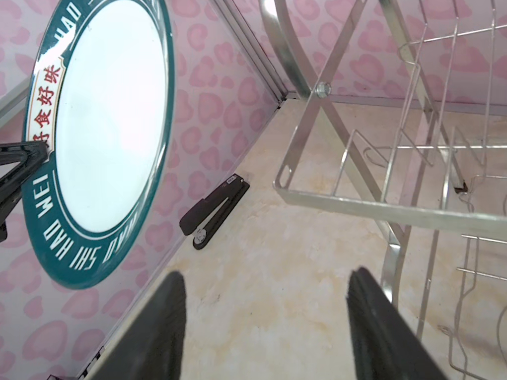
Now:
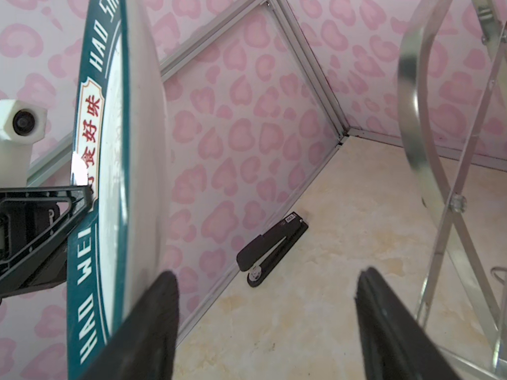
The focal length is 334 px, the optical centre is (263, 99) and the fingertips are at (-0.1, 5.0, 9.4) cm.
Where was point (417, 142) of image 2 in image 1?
[280, 36]
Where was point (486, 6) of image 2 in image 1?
out of view
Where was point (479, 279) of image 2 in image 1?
[355, 160]
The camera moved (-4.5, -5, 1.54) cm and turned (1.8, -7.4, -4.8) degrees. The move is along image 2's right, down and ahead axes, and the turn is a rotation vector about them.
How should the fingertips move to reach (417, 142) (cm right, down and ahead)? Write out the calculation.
Same point in image 1: (280, 36)
Lens distortion: small
Without the rotation = (280, 36) rotated by (-1.8, 7.4, 4.8) degrees = (328, 49)
Shift in y = 49 - 142 = -93 px
Pixels from centre = 49 - 99 = -50 px
Depth = (focal length * move down - pixels from centre * move ahead) / shift = (334 * (-5) - (-50) * 1.54) / (-93) = (-1670 - (-77)) / (-93) = -1593 / (-93) = 17.1 cm
Right of the camera = (x - centre x) * depth / focal length = (417 - 263) * 17.1 / 334 = 7.9 cm
Down from the camera = (y - centre y) * depth / focal length = (142 - 99) * 17.1 / 334 = 2.2 cm
From the fingertips = (right, down, depth) - fingertips = (7.9, 2.2, 17.1) - (-0.1, 5.0, 9.4) = (8.0, -2.8, 7.7) cm
Would closing now pinch that exact spot? no
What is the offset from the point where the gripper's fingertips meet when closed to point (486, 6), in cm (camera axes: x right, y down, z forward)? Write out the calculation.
Same point in image 1: out of view, so can't triangulate
Estimated depth ~ 26.0 cm
Right of the camera ~ 17.5 cm
Down from the camera ~ -6.9 cm
From the fingertips = (right, down, depth) - fingertips = (17.5, -6.9, 26.0) - (-0.1, 5.0, 9.4) = (17.6, -11.9, 16.6) cm
Would closing now pinch that exact spot? no
